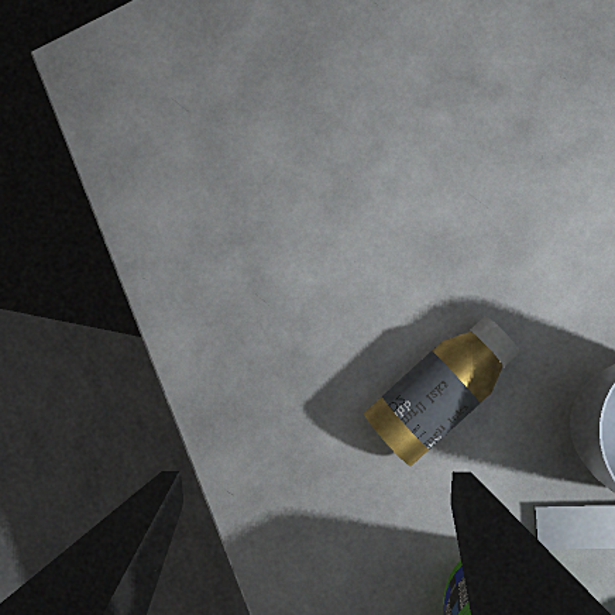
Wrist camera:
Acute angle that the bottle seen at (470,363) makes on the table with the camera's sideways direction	41°
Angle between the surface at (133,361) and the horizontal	90°
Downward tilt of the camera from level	76°
